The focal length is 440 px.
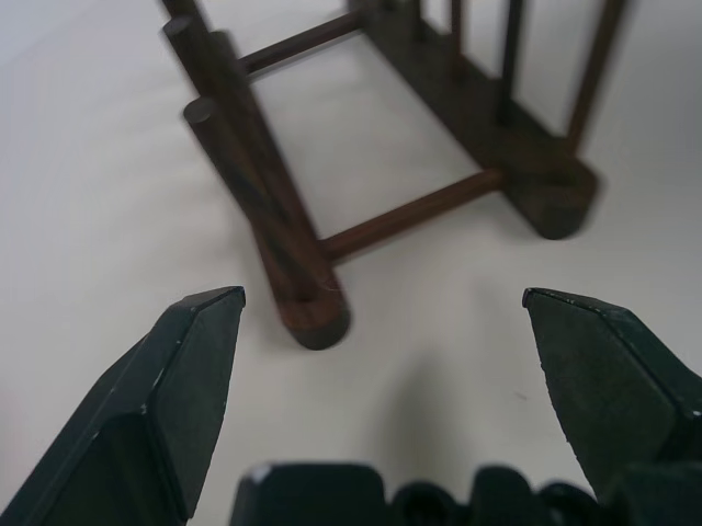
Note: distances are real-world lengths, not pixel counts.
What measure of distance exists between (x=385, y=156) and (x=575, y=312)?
0.412 ft

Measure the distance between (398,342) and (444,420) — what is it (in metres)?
0.03

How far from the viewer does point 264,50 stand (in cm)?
24.1

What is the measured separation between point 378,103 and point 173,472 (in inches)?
7.62

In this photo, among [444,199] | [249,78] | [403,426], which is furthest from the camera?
[249,78]

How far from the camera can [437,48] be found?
20.6 centimetres

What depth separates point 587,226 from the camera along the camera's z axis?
15.4 cm

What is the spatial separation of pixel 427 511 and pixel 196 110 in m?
0.09

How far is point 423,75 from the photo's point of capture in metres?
0.20

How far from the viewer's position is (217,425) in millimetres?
82

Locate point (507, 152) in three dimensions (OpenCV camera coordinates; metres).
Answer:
(0.059, -0.043, 0.163)

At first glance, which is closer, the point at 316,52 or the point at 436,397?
the point at 436,397

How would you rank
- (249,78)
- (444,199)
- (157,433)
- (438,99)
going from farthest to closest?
(249,78) → (438,99) → (444,199) → (157,433)

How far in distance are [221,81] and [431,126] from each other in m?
0.11

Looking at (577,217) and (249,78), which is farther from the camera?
(249,78)

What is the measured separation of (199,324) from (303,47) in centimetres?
21.0

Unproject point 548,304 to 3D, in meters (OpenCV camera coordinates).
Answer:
(0.044, 0.009, 0.097)

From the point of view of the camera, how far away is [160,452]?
6.1cm

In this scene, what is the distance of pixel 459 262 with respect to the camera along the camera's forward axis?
0.511 ft

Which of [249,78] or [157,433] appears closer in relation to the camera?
[157,433]

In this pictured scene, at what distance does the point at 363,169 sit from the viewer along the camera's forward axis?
0.623 feet

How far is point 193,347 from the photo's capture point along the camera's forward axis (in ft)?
0.24

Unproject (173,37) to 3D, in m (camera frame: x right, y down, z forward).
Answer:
(-0.042, -0.055, 0.102)
